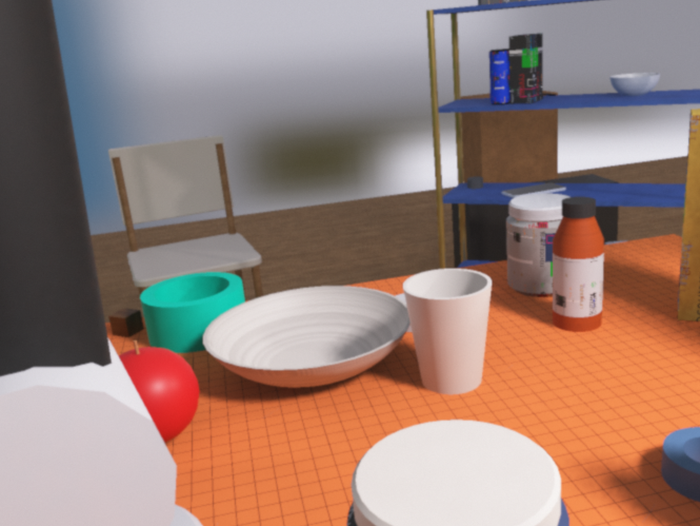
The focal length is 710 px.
Need the farther of the surface at (577,442) and the jar near (532,242) from the camera.
the jar near (532,242)
Need the farther of the block near (126,323) and the surface at (418,352) from the camera.
the block near (126,323)
Need the farther of the surface at (481,334) and the surface at (78,230) from the camera.
the surface at (481,334)
Need the farther of the surface at (451,304) and the surface at (42,117) from the camera.
the surface at (451,304)
how far is it the jar near (532,242) to the block near (126,323)
Measure in cm. No need to be exact.
around 42 cm
Give the depth of the surface at (318,302) relative to the camera. Measure in cm. No need to be exact.
around 71 cm
Distance between the surface at (481,334) and the surface at (451,304) please
Measure in cm. No need to be exact.
around 4 cm
